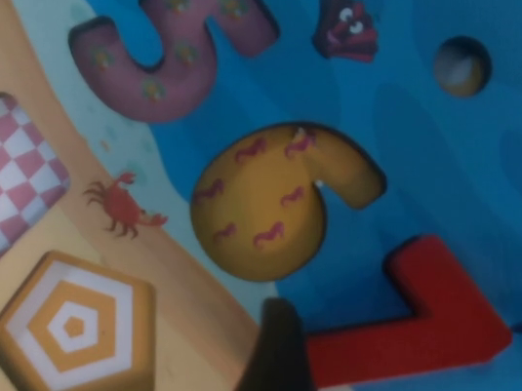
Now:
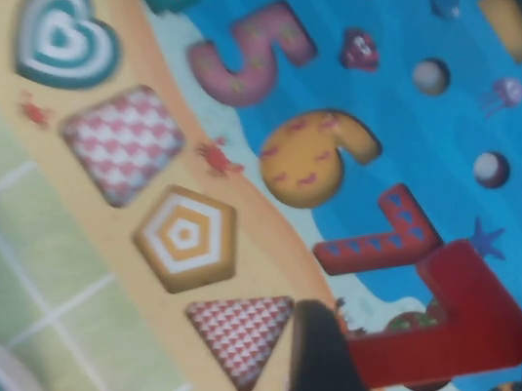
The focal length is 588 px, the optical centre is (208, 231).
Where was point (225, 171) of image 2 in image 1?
[136, 225]
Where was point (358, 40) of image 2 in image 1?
[344, 13]
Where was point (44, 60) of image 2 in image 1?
out of view
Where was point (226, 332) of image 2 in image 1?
out of view
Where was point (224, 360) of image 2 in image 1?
out of view
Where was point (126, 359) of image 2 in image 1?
out of view
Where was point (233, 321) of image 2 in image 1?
out of view
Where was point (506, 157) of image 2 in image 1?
out of view
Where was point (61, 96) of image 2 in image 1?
out of view
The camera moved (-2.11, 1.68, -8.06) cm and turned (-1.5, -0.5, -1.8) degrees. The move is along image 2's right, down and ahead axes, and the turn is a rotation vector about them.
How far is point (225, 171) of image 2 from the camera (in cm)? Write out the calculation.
Match in image 1: (136, 225)
Lens distortion: small
Without the rotation = (136, 225) rotated by (1.5, 0.5, 1.8) degrees = (142, 207)
Shift in x = 142 - 225 = -83 px
Pixels from centre = 142 - 208 = -66 px
Depth = (focal length × move right - pixels from centre × move ahead) / shift = (588 × (-2.11) - (-66) × (-8.06)) / (-83) = (-1240.68 - 531.96) / (-83) = -1772.64 / (-83) = 21.4 cm
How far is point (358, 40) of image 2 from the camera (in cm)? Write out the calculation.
Match in image 1: (344, 13)
Lens distortion: small
Without the rotation = (344, 13) rotated by (1.5, 0.5, 1.8) degrees = (358, -1)
Shift in y = -1 - 40 = -41 px
Pixels from centre = -1 - 231 = -232 px
Depth = (focal length × move down - pixels from centre × move ahead) / shift = (588 × 1.68 - (-232) × (-8.06)) / (-41) = (987.84 - 1869.92) / (-41) = -882.08 / (-41) = 21.5 cm
